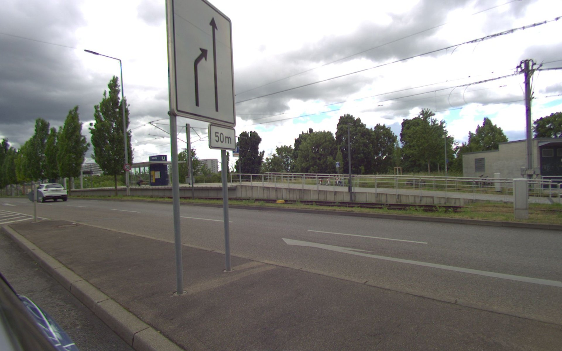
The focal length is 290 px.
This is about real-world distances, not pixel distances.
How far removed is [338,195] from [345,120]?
1157 inches

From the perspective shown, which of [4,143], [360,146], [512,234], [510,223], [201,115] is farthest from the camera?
[4,143]

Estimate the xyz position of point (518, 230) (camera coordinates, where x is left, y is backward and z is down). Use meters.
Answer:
(-6.30, -7.60, 1.40)

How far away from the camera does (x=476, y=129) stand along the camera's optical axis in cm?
4201

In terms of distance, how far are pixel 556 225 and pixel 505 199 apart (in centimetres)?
690

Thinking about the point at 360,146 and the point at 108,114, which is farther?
the point at 360,146

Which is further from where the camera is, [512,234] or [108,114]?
[108,114]

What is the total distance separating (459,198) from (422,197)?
1707 millimetres

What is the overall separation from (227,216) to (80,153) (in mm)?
29579

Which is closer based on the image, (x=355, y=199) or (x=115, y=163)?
(x=355, y=199)

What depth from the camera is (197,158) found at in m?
53.9

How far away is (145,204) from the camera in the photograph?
62.1 feet

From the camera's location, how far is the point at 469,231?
736 cm

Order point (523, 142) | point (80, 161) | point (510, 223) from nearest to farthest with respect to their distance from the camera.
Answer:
point (510, 223)
point (523, 142)
point (80, 161)

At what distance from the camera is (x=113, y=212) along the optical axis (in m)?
14.4

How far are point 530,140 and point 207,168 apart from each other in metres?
43.3

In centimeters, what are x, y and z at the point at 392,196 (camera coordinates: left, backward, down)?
(-656, -1655, 119)

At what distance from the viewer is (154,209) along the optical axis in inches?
610

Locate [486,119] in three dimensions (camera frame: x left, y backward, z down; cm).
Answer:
(-2955, -4107, -755)

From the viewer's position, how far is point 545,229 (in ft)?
24.5

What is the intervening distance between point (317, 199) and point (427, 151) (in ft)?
61.5

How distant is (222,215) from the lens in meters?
12.2

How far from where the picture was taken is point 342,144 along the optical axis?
142 feet
